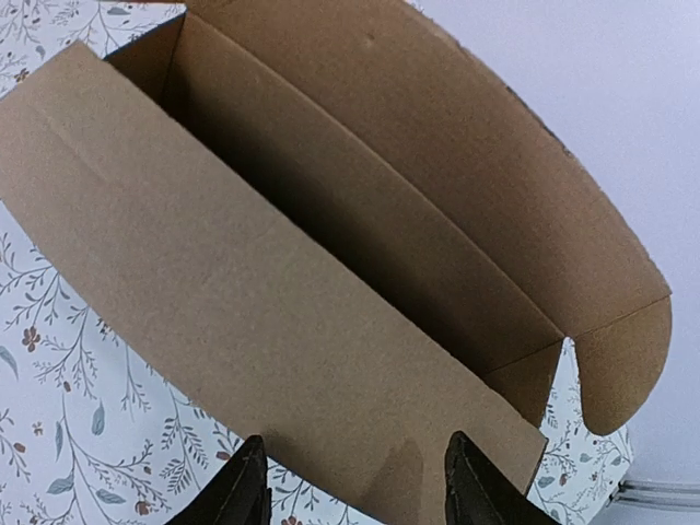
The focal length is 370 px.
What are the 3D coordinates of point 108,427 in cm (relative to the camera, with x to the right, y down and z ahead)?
(-17.9, 12.3, 21.6)

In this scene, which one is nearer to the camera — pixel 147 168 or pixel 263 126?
pixel 147 168

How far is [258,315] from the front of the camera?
10.2 centimetres

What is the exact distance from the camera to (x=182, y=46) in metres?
0.154

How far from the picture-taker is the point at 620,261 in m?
0.131

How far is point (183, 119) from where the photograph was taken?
7.27 inches

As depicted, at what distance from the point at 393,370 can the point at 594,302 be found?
111 millimetres

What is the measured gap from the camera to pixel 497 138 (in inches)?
5.00

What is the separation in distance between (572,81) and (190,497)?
567 mm

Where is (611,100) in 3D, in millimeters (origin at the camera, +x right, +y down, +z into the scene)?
(295, -182, 325)

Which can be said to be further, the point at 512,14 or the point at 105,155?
the point at 512,14

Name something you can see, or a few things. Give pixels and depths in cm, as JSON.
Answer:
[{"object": "box", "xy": [219, 252], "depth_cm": 10.3}]

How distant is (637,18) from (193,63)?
426 mm

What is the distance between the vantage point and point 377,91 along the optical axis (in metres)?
0.134

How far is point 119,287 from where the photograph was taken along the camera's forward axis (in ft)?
0.300

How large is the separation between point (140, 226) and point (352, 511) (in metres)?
0.278

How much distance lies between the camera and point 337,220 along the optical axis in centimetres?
18.2

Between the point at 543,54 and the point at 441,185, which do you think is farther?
the point at 543,54
